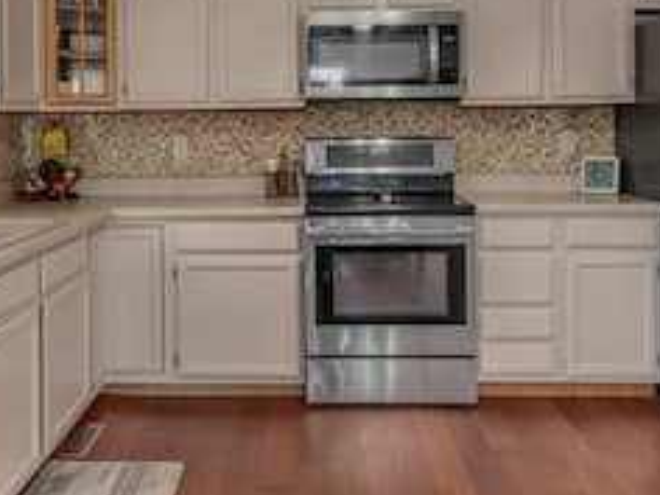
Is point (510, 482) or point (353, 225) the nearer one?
point (510, 482)

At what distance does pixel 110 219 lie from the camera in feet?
11.9

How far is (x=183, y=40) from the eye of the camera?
3.88m

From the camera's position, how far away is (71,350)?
10.4 ft

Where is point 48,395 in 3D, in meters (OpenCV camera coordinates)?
(-1.01, 0.51, 2.92)

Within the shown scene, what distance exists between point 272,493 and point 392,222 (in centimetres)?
129

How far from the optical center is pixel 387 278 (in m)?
3.67

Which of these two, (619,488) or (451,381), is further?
(451,381)

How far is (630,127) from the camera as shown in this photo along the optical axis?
407cm

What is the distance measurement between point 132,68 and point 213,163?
670 millimetres

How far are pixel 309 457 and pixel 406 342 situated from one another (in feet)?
2.51

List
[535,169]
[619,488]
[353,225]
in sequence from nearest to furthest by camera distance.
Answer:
[619,488]
[353,225]
[535,169]

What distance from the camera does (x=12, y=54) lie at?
128 inches

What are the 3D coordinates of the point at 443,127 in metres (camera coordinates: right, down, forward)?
(0.59, -0.65, 4.22)

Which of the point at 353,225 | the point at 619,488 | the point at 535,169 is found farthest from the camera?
the point at 535,169

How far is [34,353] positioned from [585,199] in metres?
2.57

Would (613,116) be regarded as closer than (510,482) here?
No

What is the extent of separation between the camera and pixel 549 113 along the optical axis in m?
4.23

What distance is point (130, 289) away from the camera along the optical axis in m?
3.70

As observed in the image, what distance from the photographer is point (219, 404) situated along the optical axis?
3776mm

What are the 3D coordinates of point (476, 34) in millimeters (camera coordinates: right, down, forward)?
(719, -1065, 3917)

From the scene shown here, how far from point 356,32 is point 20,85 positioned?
1.57 metres

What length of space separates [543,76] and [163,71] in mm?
1892
